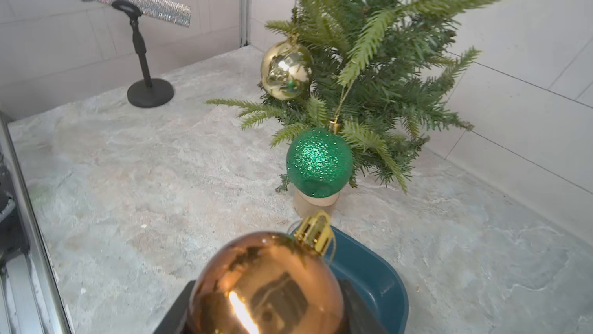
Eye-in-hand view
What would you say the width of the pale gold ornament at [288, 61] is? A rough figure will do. roughly 5 cm
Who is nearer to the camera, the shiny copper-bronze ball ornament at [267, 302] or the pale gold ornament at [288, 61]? the shiny copper-bronze ball ornament
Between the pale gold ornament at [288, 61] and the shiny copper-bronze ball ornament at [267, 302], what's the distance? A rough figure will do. roughly 23 cm
